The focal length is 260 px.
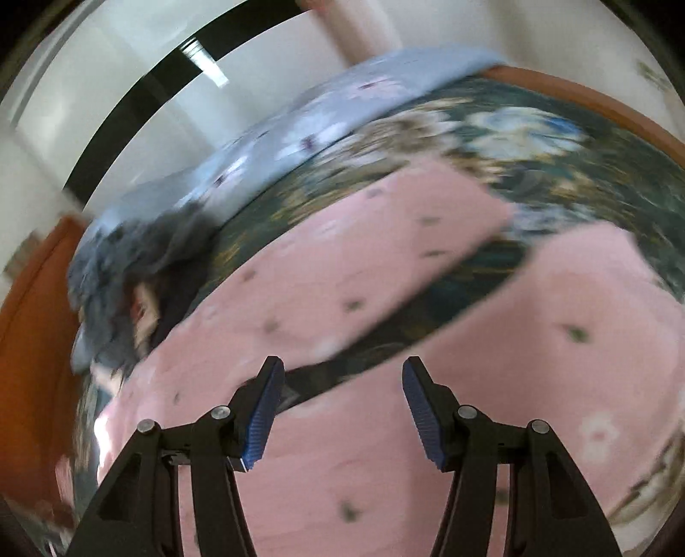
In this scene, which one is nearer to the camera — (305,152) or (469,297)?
(469,297)

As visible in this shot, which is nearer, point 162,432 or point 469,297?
point 162,432

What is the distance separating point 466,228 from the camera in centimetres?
23.8

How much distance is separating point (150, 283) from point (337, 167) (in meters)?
0.411

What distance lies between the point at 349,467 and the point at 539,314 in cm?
18.4

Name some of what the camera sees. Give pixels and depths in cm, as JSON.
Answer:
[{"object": "pale blue flowered quilt", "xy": [299, 124], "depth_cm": 54.6}, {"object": "spread pink garment", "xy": [385, 471], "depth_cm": 15.3}]

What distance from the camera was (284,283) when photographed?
317 mm

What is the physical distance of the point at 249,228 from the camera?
47.8 centimetres

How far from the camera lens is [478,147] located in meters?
0.296

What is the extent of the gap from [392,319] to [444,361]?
60 mm

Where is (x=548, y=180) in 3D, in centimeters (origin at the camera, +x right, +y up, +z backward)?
(23.4, 12.9, -20.7)

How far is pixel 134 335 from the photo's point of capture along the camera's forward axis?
0.379m

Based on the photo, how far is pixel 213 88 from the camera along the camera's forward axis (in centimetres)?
108.2

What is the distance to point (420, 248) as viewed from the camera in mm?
252

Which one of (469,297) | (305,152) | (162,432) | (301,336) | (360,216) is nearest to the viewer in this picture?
(162,432)

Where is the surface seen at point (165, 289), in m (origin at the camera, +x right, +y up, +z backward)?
(-0.335, 0.010, -0.424)

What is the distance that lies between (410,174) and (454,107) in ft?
0.809

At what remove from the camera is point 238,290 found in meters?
0.357
